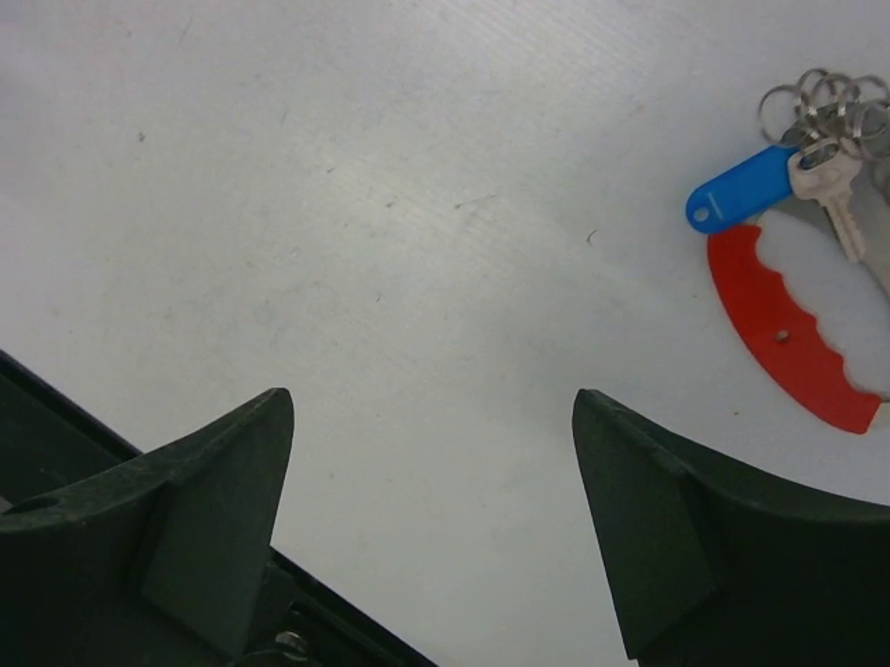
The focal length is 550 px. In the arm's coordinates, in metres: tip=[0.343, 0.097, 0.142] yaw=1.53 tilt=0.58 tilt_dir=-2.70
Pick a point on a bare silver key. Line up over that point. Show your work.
Bare silver key: at (823, 173)
Where the gripper would land: (516, 275)
Offset right in the image ≈ 0.122 m
Offset up in the image ≈ 0.054 m
Image right, in the arm's axes = (cos(yaw), sin(yaw)) = (cos(1.53), sin(1.53)) = (0.041, 0.999)
Image up, in the arm's axes = (-sin(yaw), cos(yaw)) = (-0.999, 0.041)
Move = offset right × image right + offset up × image up = 0.122 × (0.041, 0.999) + 0.054 × (-0.999, 0.041) = (-0.049, 0.124) m
Target = tip + move = (0.343, 0.097) + (-0.049, 0.124) = (0.294, 0.221) m
Length of the move = √((-0.049)² + 0.124²) = 0.133 m
Lined up already (within 0.02 m)? 0.133 ≥ 0.02, so no
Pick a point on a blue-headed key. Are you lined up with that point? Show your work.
Blue-headed key: at (755, 184)
Where the gripper would land: (516, 275)
Offset right in the image ≈ 0.098 m
Offset up in the image ≈ 0.049 m
Image right, in the arm's axes = (cos(yaw), sin(yaw)) = (cos(1.53), sin(1.53)) = (0.041, 0.999)
Image up, in the arm's axes = (-sin(yaw), cos(yaw)) = (-0.999, 0.041)
Move = offset right × image right + offset up × image up = 0.098 × (0.041, 0.999) + 0.049 × (-0.999, 0.041) = (-0.045, 0.100) m
Target = tip + move = (0.343, 0.097) + (-0.045, 0.100) = (0.298, 0.197) m
Length of the move = √((-0.045)² + 0.100²) = 0.110 m
Lined up (within 0.02 m)? 0.110 ≥ 0.02, so no
